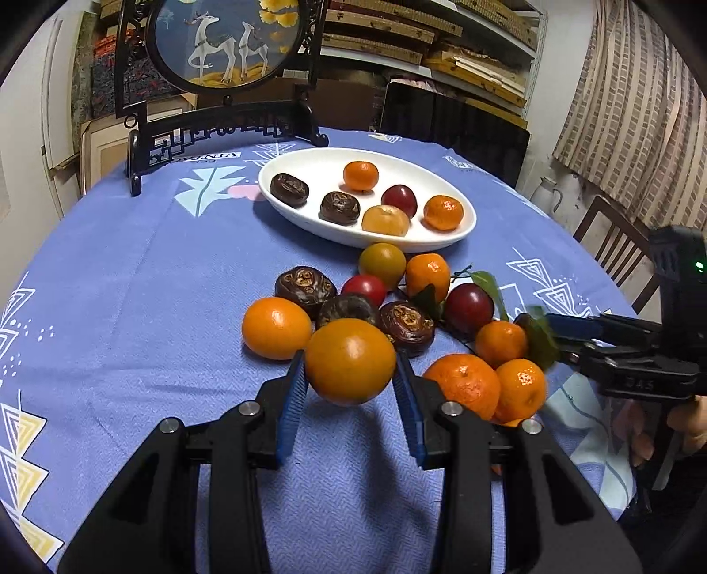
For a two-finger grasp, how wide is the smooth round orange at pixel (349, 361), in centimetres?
3.7cm.
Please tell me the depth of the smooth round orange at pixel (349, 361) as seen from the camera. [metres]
0.098m.
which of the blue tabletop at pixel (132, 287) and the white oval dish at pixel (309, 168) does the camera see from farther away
The white oval dish.
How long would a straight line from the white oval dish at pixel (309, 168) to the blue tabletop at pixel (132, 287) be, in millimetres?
274mm.
